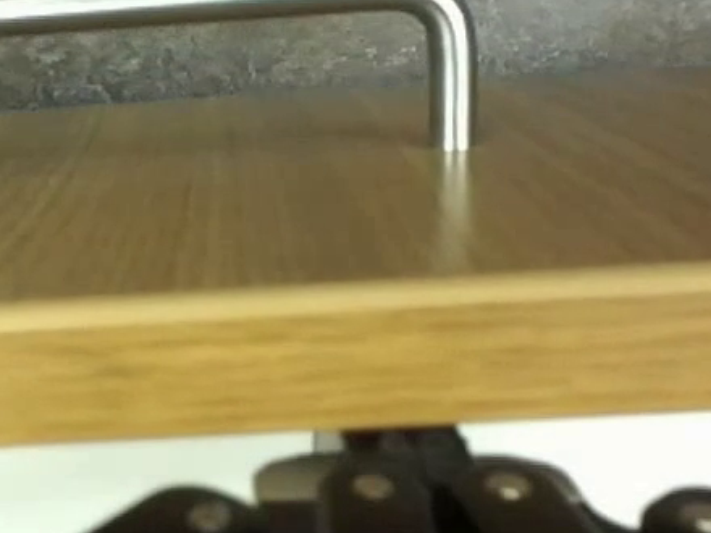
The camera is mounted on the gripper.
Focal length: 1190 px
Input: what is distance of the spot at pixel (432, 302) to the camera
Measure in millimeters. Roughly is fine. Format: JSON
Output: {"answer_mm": 140}
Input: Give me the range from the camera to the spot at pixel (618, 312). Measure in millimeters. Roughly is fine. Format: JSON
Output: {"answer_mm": 144}
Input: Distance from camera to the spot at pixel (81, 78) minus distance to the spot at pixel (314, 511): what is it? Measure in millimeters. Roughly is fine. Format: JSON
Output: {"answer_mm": 813}
